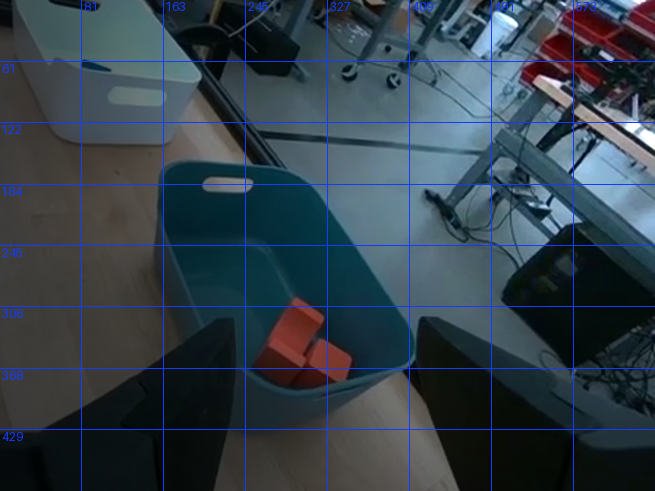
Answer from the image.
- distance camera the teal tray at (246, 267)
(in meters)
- 0.42 metres
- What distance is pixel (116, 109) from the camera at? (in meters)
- 0.41 metres
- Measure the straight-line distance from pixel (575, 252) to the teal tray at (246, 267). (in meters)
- 2.05 metres
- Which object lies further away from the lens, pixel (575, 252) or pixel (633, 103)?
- pixel (633, 103)
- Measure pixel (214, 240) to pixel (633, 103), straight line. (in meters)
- 2.91 metres
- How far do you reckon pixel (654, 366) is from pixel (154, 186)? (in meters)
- 2.80 metres
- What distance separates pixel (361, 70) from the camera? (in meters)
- 3.83 metres
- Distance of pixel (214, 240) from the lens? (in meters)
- 0.41 metres
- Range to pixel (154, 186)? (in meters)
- 0.44 metres
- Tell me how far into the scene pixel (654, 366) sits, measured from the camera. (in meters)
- 2.50 metres
